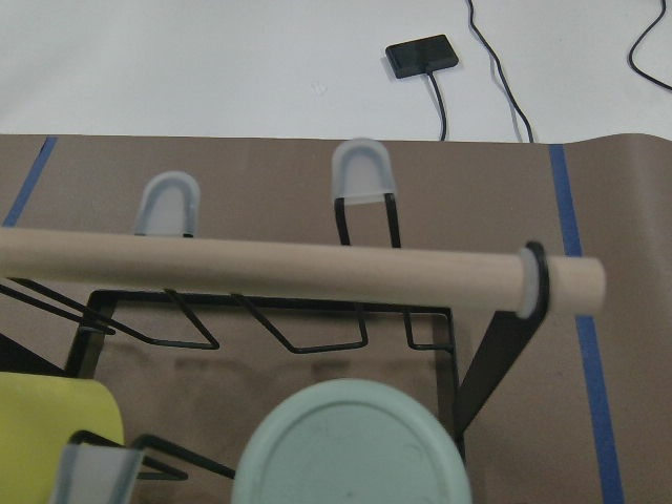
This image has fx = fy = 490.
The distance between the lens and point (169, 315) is 0.32 m.
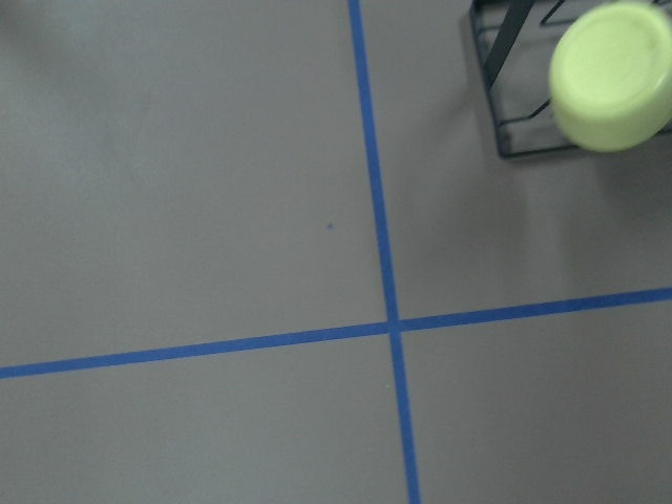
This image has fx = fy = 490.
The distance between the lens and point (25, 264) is 0.45 m.
